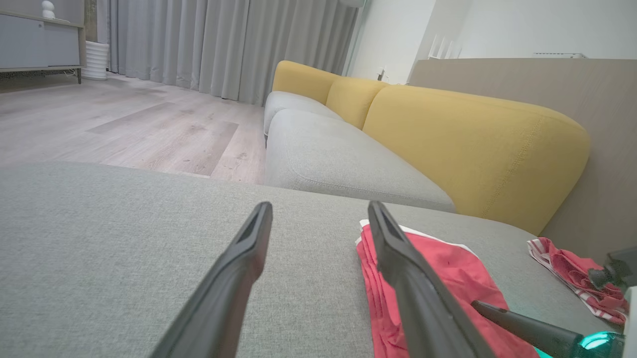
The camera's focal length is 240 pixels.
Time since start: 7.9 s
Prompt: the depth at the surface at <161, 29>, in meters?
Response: Approximately 2.858 m.

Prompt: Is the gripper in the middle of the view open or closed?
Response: It's open.

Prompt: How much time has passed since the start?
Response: 7.9 s

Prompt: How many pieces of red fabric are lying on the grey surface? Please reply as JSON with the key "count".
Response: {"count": 2}

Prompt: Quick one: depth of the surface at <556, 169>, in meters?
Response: Approximately 0.672 m.

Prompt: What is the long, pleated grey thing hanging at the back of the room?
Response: It is a curtain.

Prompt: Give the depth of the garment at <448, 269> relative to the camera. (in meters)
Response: Approximately 0.252 m.

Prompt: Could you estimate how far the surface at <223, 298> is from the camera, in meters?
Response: Approximately 0.063 m.

